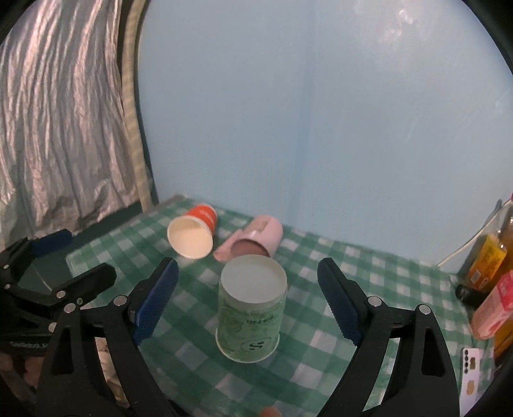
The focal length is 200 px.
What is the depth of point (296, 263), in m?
0.366
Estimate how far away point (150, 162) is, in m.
0.628
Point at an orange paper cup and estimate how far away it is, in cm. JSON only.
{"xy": [189, 232], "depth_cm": 37.9}
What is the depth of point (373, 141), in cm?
31.2
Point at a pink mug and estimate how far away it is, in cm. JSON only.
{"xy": [260, 238], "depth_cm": 31.9}
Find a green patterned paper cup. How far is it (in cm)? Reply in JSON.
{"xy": [253, 281], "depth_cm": 16.3}
